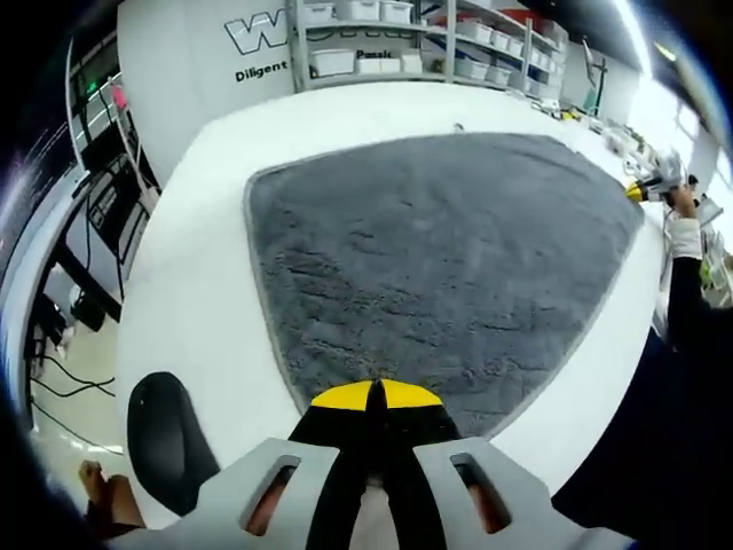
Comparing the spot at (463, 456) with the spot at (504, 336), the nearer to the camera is the spot at (463, 456).
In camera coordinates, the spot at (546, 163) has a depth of 302 millimeters.
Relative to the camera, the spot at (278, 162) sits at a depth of 294 millimeters.
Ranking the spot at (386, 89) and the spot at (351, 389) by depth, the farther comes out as the spot at (386, 89).
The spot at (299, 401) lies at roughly 112 millimeters from the camera.
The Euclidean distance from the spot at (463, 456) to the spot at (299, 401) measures 89 millimeters.
